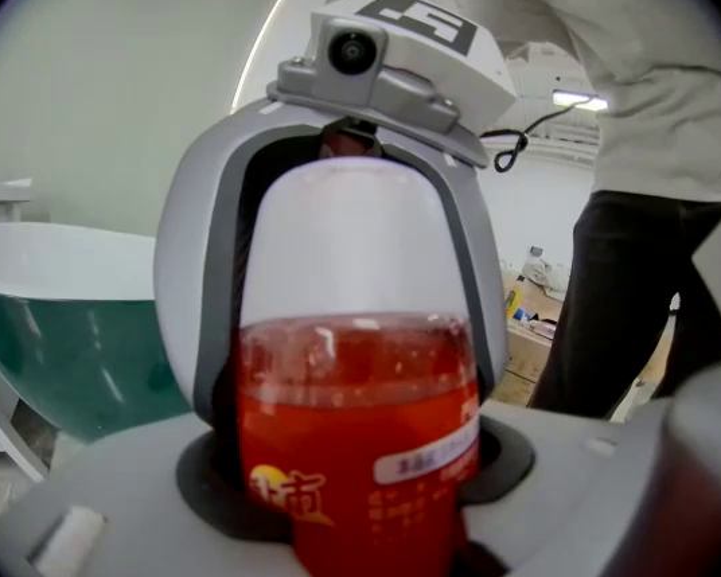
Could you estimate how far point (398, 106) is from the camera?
64 mm.
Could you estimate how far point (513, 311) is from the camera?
809 mm.
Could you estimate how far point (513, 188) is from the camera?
2291 mm.
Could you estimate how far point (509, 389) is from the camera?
626 mm.
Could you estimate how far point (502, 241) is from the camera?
2390 mm.
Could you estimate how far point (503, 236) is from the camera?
2383 mm.
